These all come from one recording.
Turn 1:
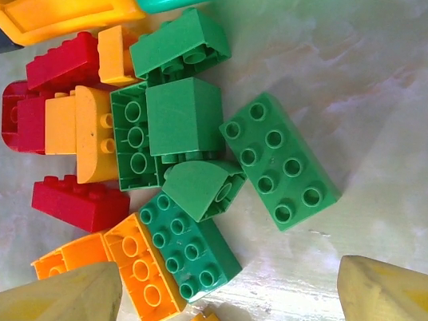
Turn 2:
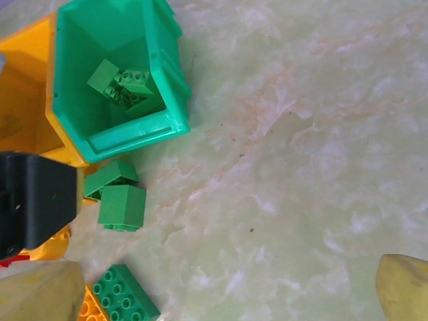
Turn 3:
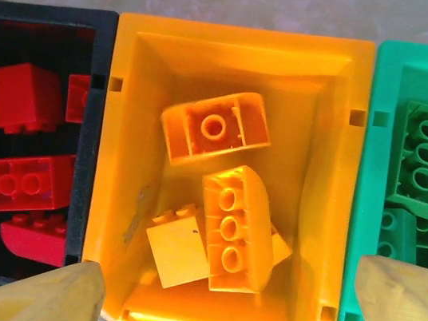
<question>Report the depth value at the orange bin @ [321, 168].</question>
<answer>6.4 inches</answer>
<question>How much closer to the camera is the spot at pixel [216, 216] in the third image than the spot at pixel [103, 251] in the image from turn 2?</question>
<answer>6.5 inches</answer>
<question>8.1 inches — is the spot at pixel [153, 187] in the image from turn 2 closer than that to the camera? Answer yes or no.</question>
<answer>No</answer>
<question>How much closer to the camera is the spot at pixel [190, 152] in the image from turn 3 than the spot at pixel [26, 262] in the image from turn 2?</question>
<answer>8.0 inches</answer>
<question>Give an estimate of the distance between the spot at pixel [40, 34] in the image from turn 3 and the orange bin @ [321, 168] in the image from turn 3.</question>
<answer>6.6 inches</answer>
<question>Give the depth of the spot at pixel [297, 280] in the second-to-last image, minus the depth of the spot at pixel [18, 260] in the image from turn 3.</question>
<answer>1.8 inches</answer>
